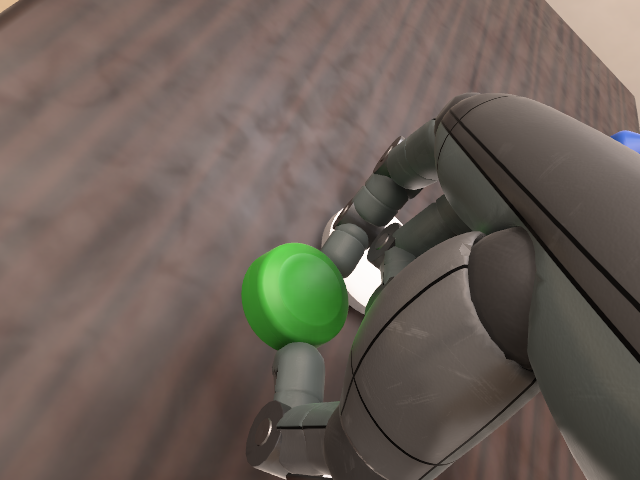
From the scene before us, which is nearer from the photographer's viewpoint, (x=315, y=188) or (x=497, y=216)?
(x=497, y=216)

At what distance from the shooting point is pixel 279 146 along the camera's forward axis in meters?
0.305

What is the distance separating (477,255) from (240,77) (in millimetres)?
257

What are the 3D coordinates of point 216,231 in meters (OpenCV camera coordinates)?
(-0.055, -0.004, 0.257)

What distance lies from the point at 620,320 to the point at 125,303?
0.199 meters

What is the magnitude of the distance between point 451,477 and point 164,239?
20.9cm

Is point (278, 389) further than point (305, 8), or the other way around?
point (305, 8)

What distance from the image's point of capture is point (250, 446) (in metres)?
0.150

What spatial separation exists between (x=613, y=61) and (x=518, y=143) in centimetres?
128.3

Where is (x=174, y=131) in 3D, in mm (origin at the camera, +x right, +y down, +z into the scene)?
(-80, -59, 266)

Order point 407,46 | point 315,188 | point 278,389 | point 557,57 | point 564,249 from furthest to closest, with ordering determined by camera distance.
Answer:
point 557,57
point 407,46
point 315,188
point 278,389
point 564,249

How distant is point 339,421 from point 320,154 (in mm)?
229

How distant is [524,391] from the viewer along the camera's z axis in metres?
0.088

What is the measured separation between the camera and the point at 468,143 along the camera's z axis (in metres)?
0.114

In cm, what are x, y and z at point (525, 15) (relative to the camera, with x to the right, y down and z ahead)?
(27.0, -29.5, 64.0)

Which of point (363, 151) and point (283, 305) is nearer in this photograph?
point (283, 305)

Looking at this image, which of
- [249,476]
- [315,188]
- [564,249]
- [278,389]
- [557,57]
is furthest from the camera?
[557,57]

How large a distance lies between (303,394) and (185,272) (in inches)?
4.28

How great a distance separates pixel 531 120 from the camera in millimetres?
105

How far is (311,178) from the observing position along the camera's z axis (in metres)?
0.310

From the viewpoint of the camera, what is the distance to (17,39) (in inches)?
9.31

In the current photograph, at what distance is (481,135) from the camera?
0.111 m

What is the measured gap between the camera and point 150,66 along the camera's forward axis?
0.274m
